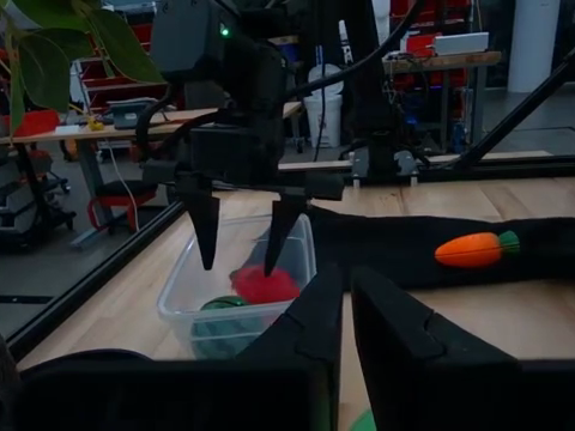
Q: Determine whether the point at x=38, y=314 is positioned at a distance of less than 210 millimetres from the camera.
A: no
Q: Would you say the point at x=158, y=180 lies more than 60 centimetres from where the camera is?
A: no
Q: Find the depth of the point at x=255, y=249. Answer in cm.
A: about 46.4 centimetres
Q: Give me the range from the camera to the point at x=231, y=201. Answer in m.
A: about 0.765 metres
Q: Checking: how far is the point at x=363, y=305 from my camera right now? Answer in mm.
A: about 87 millimetres
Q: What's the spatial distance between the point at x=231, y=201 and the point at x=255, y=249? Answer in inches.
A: about 12.5 inches
